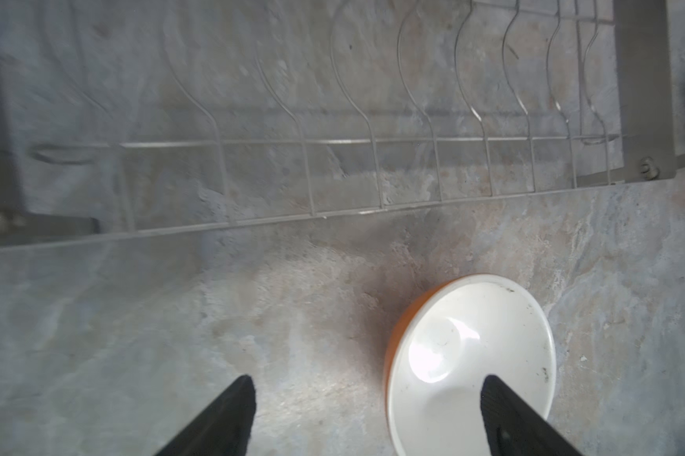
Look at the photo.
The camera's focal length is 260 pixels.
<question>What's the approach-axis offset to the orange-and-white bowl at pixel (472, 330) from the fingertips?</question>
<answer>about 9.0 centimeters</answer>
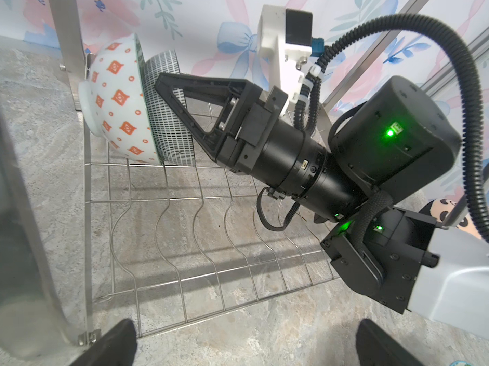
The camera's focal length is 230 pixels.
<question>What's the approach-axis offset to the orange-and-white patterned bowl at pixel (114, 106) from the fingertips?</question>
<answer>about 14.1 centimeters</answer>
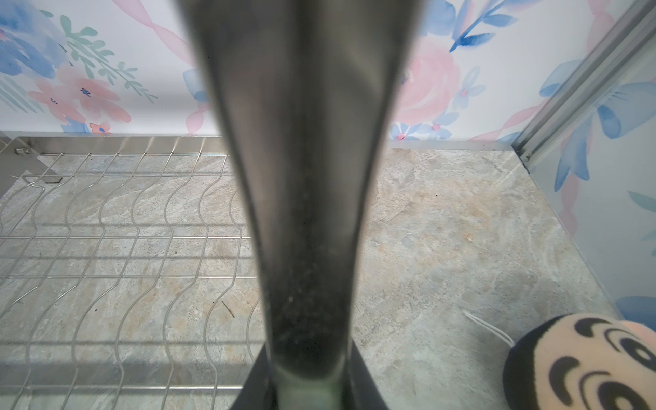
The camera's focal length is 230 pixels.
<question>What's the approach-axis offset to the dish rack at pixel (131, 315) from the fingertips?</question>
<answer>about 11.1 centimeters</answer>
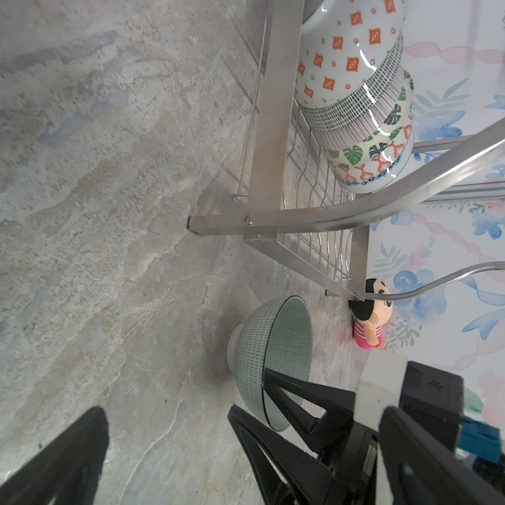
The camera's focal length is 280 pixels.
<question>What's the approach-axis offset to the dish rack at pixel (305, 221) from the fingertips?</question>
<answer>about 10.1 centimeters</answer>
